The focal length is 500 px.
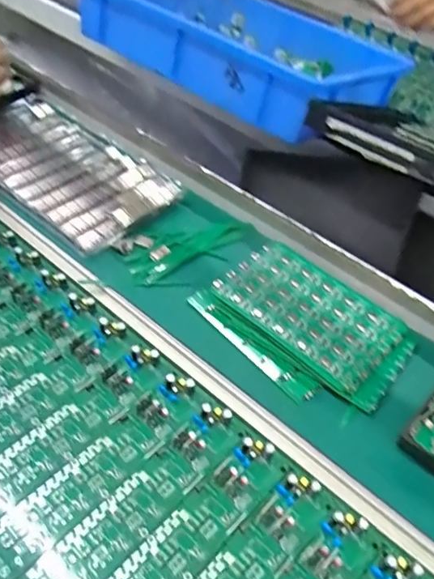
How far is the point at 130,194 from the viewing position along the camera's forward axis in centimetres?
62.5

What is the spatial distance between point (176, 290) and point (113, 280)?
7.0cm

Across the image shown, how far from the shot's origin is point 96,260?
0.558 m

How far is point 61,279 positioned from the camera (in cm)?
54.0

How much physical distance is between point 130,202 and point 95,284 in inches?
5.09

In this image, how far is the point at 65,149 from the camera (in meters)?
0.685

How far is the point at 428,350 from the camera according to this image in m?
0.525

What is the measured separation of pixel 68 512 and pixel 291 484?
187 mm

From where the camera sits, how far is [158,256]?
57.9 cm

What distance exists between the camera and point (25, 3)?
1011 mm

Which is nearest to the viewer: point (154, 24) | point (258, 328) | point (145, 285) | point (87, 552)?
point (87, 552)

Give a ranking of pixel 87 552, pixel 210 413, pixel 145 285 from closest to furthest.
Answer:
pixel 87 552 → pixel 210 413 → pixel 145 285

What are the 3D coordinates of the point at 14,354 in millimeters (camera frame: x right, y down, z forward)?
(-204, 66, 481)

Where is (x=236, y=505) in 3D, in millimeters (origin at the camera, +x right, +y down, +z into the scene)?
(16, 181, 398)

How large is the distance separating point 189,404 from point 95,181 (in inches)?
13.19

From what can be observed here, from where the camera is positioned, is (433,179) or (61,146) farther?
(61,146)

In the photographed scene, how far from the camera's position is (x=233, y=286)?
1.726 feet

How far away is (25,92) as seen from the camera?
2.514 feet

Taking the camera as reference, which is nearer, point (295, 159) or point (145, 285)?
point (145, 285)

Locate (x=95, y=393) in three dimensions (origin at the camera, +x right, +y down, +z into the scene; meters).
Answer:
(-0.117, 0.100, 0.460)

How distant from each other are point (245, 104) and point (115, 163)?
7.10 inches

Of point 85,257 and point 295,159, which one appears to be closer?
point 85,257

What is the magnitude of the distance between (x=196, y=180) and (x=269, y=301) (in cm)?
20.1
